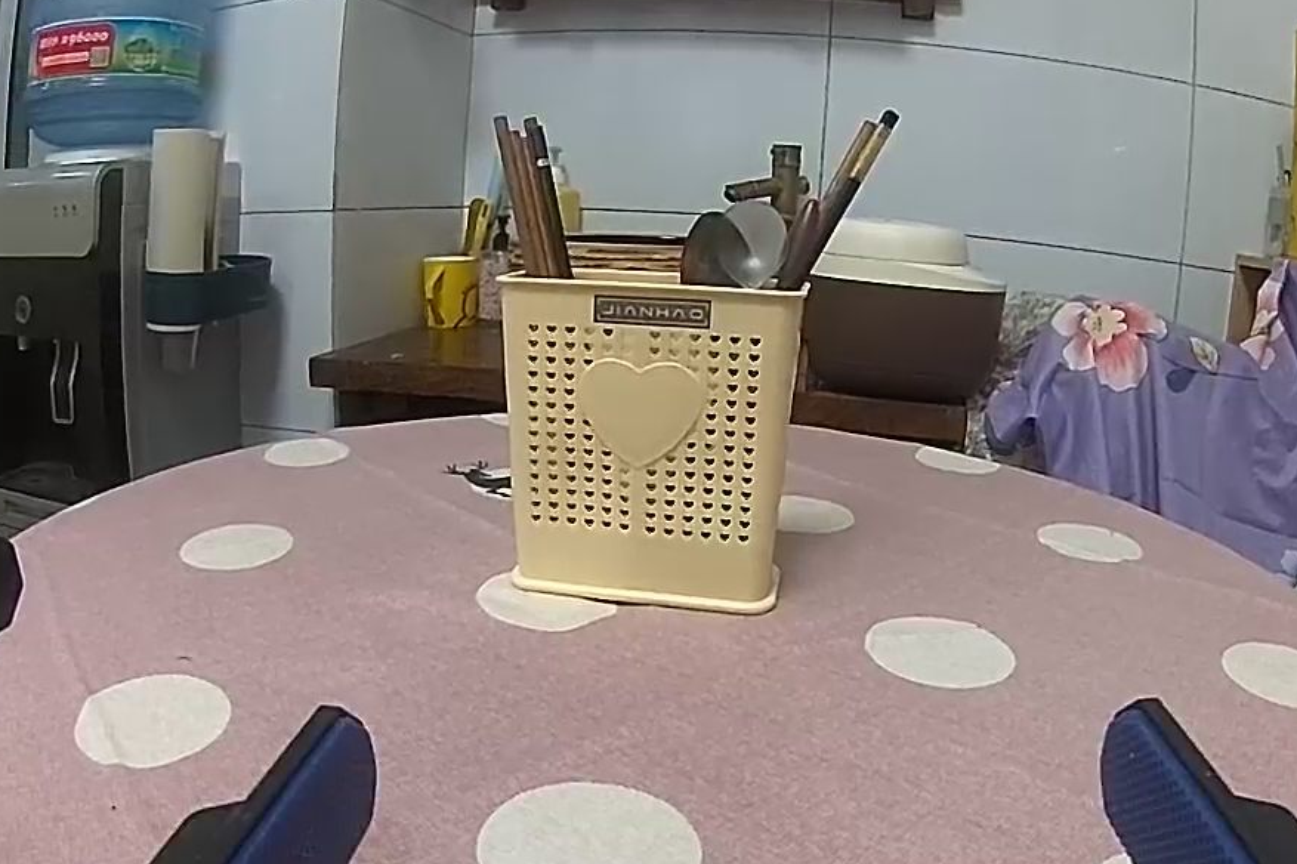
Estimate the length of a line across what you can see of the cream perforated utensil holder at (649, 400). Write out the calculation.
Real span ≈ 13.1 cm
Opposite edges: (511, 428), (784, 453)
Span in pixels = √((784 − 511)² + (453 − 428)²) = 274 px
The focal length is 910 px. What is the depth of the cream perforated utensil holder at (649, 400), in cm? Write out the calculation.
Depth = focal length × real span ÷ span in pixels = 910 × 13.1 ÷ 274 = 43.5 cm
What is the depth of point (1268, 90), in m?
1.236
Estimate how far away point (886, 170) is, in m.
1.364
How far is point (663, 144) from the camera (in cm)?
139.5
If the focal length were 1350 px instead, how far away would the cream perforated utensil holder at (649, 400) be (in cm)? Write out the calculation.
Depth = focal length × real span ÷ span in pixels = 1350 × 13.1 ÷ 274 = 64.5 cm
